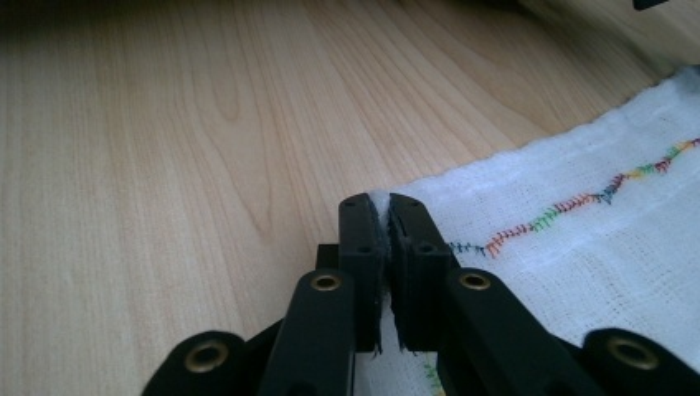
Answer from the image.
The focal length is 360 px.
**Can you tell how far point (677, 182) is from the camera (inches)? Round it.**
Roughly 6in

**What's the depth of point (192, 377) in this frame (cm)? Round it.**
Roughly 5cm

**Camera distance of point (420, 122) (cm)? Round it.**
Roughly 15cm

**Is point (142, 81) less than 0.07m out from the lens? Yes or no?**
No

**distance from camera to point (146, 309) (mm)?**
Roughly 103mm

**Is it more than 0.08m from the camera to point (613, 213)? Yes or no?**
Yes

